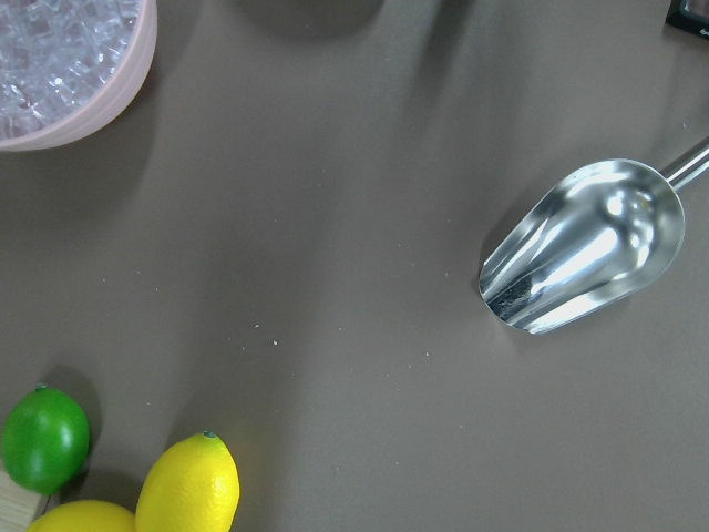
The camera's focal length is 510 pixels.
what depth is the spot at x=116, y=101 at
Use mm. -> 335 millimetres.
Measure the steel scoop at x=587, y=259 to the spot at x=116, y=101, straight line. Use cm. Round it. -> 35 centimetres.
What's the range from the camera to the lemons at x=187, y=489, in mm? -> 343 millimetres.
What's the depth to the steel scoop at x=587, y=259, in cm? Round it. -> 38 centimetres.
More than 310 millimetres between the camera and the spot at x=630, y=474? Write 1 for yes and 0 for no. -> 1
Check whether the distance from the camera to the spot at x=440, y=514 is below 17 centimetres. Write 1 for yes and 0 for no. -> 0
